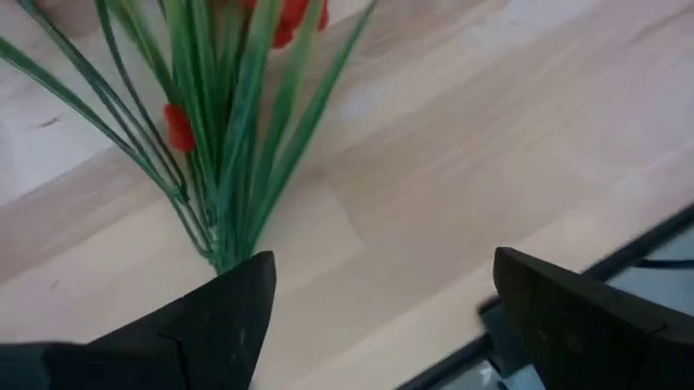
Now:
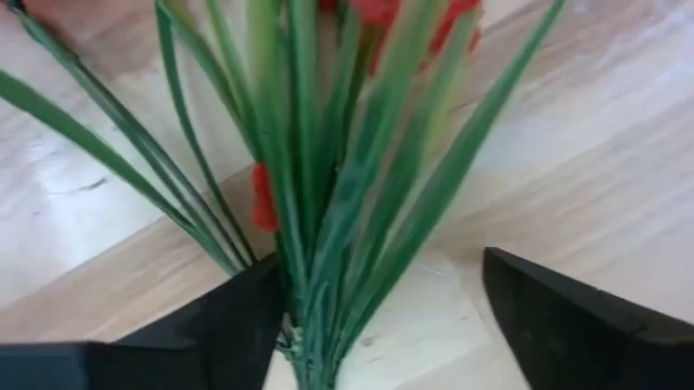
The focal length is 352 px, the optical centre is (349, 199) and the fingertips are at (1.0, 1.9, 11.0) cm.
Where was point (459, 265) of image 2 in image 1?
[336, 187]
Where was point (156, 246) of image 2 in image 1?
[101, 174]
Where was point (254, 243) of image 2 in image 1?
[181, 166]
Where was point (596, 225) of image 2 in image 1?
[430, 159]
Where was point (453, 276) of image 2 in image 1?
[332, 195]
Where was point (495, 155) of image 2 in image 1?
[356, 108]
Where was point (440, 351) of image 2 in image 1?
[328, 253]
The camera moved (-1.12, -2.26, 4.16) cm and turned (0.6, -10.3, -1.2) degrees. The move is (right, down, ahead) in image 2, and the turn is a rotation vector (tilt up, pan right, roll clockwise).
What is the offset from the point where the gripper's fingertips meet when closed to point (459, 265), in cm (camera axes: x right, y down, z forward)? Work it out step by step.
Match in image 1: (336, 187)
Lens distortion: small
Without the rotation = (336, 187) rotated by (-0.6, 10.3, 1.2) degrees = (400, 191)
Shift in y = 191 - 265 = -74 px
Pixels from centre = 191 - 199 = -8 px
Depth = (focal length × move down - pixels from centre × move ahead) / shift = (352 × (-2.26) - (-8) × 4.16) / (-74) = (-795.52 - (-33.28)) / (-74) = -762.24 / (-74) = 10.3 cm
Right of the camera = (x - centre x) × depth / focal length = (459 - 349) × 10.3 / 352 = 3.2 cm
Down from the camera = (y - centre y) × depth / focal length = (265 - 199) × 10.3 / 352 = 1.9 cm
From the fingertips = (right, down, depth) - fingertips = (3.2, 1.9, 10.3) - (1.0, 1.9, 11.0) = (2.2, 0.0, -0.7) cm
If I closed now, would that point be between the fingertips? maybe
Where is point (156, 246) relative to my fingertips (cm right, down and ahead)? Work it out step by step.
Match in image 1: (101, 174)
Lens distortion: small
Without the rotation = (101, 174) rotated by (-0.6, 10.3, 1.2) degrees = (186, 176)
Shift in y = 176 - 246 = -70 px
Pixels from centre = 176 - 199 = -23 px
Depth = (focal length × move down - pixels from centre × move ahead) / shift = (352 × (-2.26) - (-23) × 4.16) / (-70) = (-795.52 - (-95.68)) / (-70) = -699.84 / (-70) = 10.0 cm
Right of the camera = (x - centre x) × depth / focal length = (156 - 349) × 10.0 / 352 = -5.5 cm
Down from the camera = (y - centre y) × depth / focal length = (246 - 199) × 10.0 / 352 = 1.3 cm
From the fingertips = (right, down, depth) - fingertips = (-5.5, 1.3, 10.0) - (1.0, 1.9, 11.0) = (-6.5, -0.6, -1.0) cm
If I closed now, would that point be between the fingertips? no
